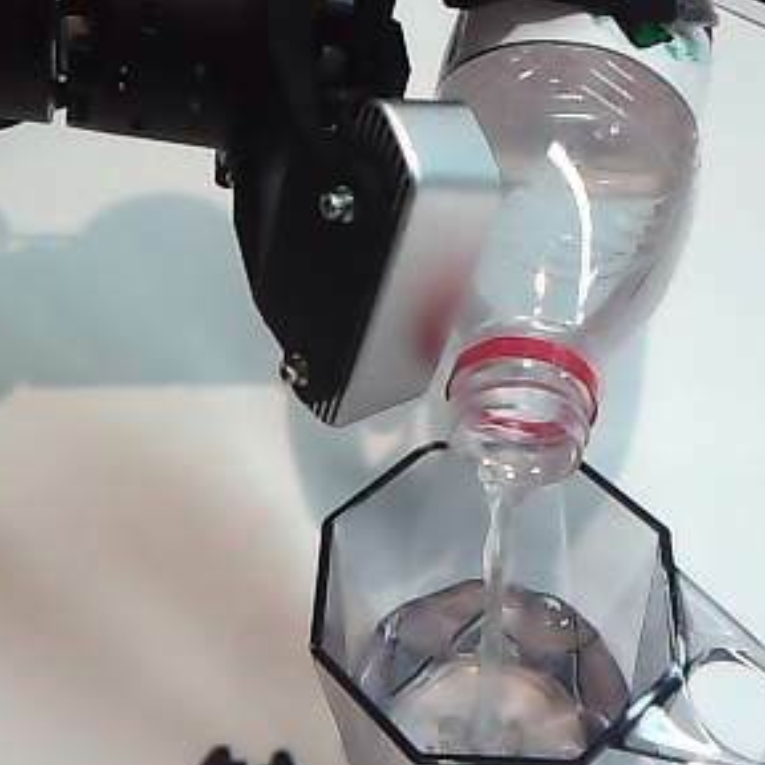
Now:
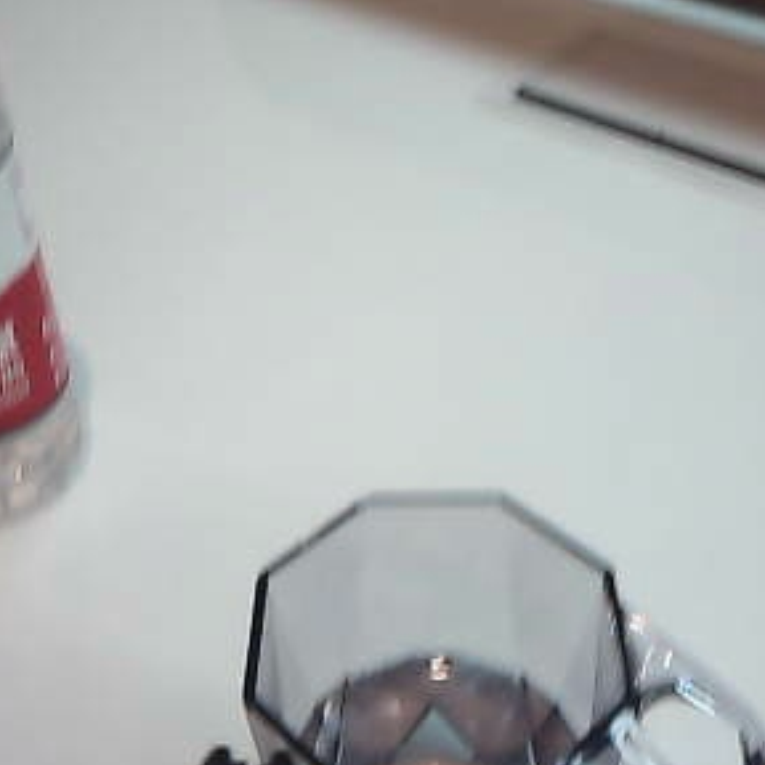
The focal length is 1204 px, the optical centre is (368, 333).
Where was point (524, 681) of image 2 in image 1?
[572, 606]
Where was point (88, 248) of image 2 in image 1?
hidden
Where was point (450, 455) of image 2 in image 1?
hidden
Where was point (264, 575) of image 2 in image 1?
[329, 517]
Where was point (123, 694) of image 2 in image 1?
[190, 576]
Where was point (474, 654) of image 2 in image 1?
[526, 578]
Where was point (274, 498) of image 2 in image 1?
hidden
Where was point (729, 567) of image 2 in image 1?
out of view
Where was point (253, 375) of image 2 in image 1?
hidden
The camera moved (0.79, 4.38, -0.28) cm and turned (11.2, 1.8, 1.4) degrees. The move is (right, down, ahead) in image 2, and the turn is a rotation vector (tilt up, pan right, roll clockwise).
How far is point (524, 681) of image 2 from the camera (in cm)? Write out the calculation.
Match in image 1: (572, 606)
Lens distortion: small
With the camera's turn undone = (572, 606) rotated by (-11.2, -1.8, -1.4) degrees = (555, 861)
Disparity in y = 861 − 681 = 180 px
Pixels from centre = 861 − 333 = 528 px
Depth = (focal length × move down − pixels from centre × move ahead) ÷ disparity = (1204 × 4.38 − 528 × (-0.28)) ÷ 180 = (5273.52 − (-147.84)) ÷ 180 = 5421.36 ÷ 180 = 30.1 cm
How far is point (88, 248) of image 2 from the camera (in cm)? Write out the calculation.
Match in image 1: hidden, so can't triangulate
Depth ≈ 55.6 cm
